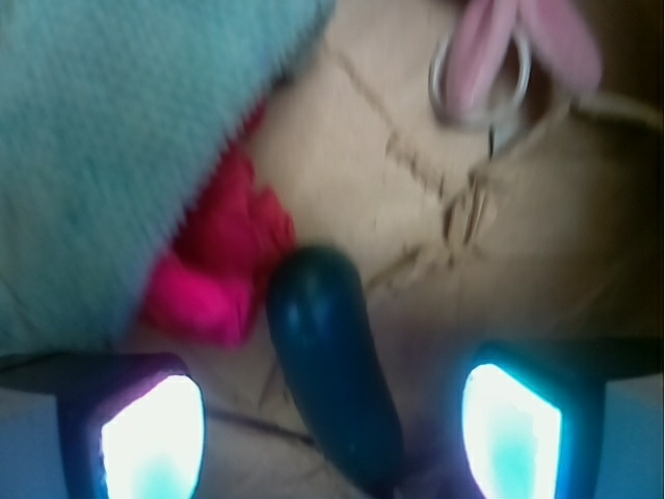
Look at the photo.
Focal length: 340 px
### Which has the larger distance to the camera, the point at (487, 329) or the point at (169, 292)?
point at (487, 329)

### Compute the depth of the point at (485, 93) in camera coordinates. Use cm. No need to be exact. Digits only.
9

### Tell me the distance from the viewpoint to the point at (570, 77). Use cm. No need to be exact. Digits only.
8

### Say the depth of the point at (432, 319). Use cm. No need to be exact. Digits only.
10

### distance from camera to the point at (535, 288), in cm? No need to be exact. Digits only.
10

